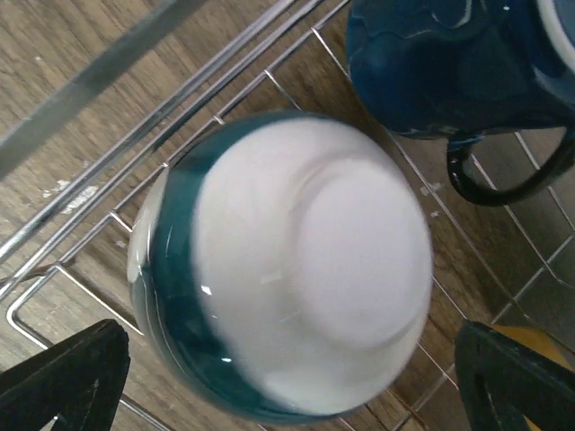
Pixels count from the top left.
Along the hand's own axes, what displacement gets it to the bowl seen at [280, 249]?

0.3cm to the left; 2.4cm up; 0.9cm forward.

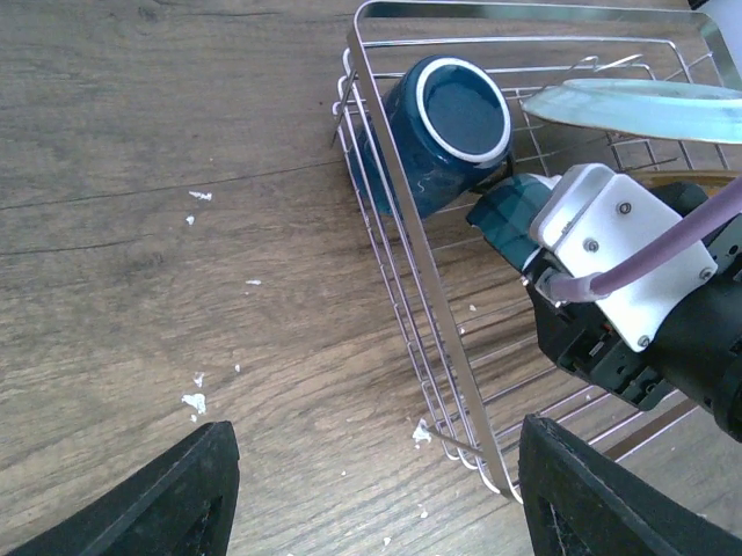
Along the hand's own axes, what displacement gets it to the dark blue mug seen at [446, 110]?

4.2cm to the right; 5.0cm up; 22.1cm forward.

